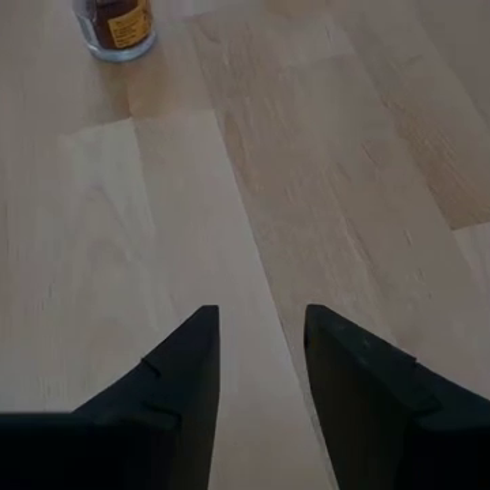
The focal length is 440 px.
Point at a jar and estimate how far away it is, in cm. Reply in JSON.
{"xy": [115, 21], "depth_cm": 23.1}
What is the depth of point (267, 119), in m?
0.230
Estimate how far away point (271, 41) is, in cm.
25.4
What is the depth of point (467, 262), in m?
0.191
